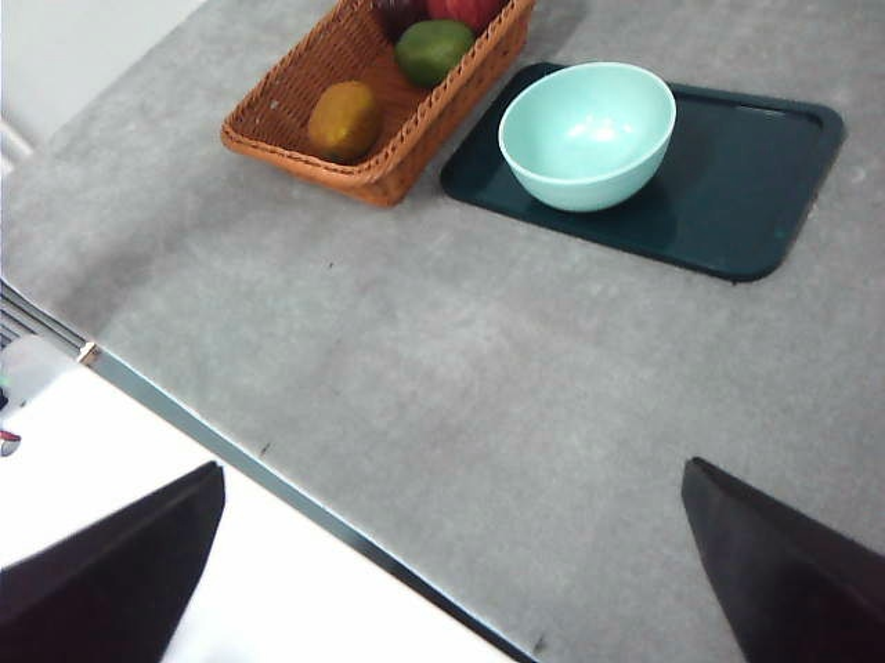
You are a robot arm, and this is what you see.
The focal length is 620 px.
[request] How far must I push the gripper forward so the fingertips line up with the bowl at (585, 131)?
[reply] About 15.8 inches along the axis.
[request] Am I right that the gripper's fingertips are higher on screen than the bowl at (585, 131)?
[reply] No.
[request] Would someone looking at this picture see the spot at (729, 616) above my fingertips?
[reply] No.
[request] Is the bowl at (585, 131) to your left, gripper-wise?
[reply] no
